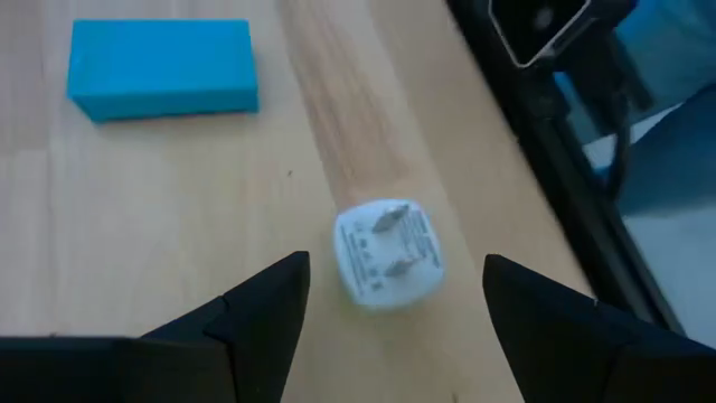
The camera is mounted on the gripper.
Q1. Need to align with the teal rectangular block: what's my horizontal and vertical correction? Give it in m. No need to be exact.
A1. left by 0.08 m and up by 0.06 m

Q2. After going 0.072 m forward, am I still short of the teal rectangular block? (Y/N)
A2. N

